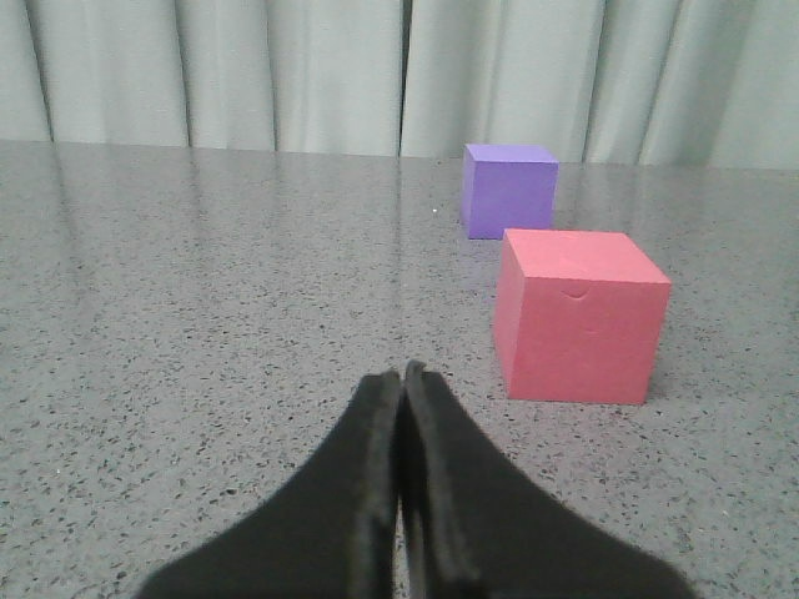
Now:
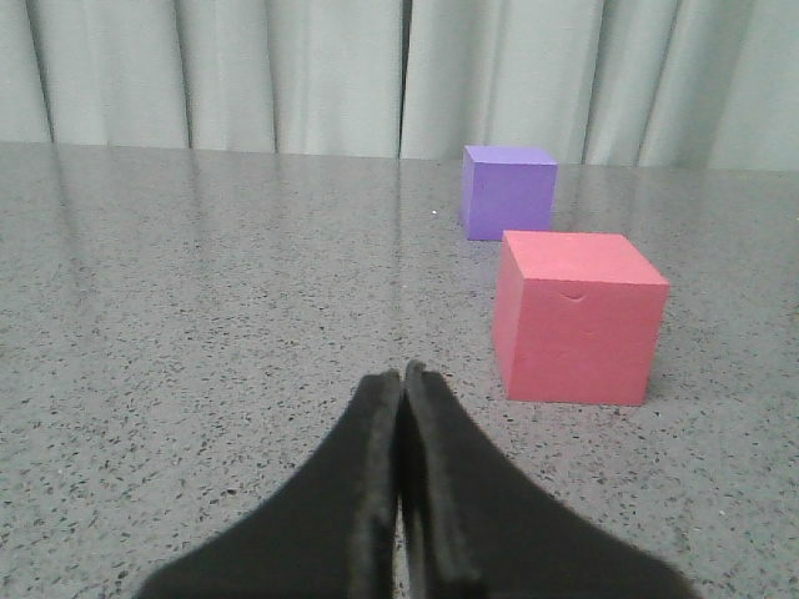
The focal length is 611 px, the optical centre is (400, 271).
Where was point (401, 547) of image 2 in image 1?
[401, 547]
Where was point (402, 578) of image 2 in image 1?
[403, 578]
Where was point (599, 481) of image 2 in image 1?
[601, 480]
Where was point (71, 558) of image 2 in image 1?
[69, 558]
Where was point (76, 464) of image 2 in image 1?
[75, 464]
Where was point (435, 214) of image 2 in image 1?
[435, 212]
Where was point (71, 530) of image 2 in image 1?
[69, 531]
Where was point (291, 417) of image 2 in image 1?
[291, 416]
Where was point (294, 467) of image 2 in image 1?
[293, 467]
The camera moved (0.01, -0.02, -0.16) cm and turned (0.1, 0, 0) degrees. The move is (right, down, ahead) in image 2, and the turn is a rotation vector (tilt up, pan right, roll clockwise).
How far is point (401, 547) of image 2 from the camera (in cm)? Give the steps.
Same point in image 1: (401, 547)
Lens distortion: small
Corrected for the turn = (401, 547) rotated by (-0.1, 0, 0) degrees = (401, 548)
Disparity in y = 548 - 547 = 1 px, too small to triangulate
Depth by eye ≈ 20.4 cm
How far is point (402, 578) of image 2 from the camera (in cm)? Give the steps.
Same point in image 1: (403, 578)
Lens distortion: small
Corrected for the turn = (403, 578) rotated by (-0.1, 0, 0) degrees = (403, 579)
Disparity in x = 403 - 402 = 1 px, too small to triangulate
Depth by eye ≈ 20.2 cm
